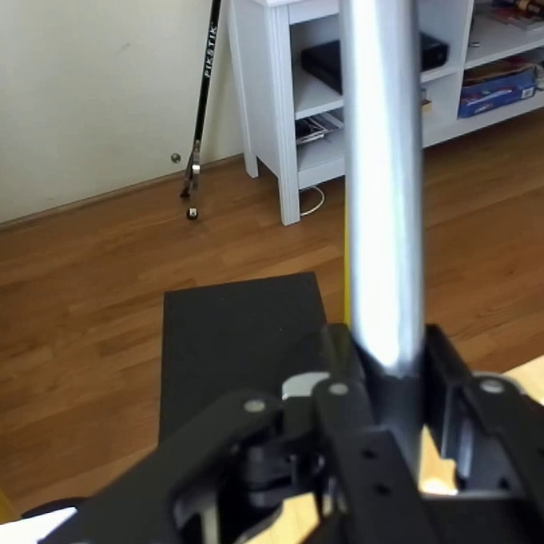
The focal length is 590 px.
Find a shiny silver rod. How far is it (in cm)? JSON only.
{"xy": [373, 192], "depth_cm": 14.7}
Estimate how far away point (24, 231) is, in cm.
183.4
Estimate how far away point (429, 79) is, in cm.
174.7
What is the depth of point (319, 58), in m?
1.637
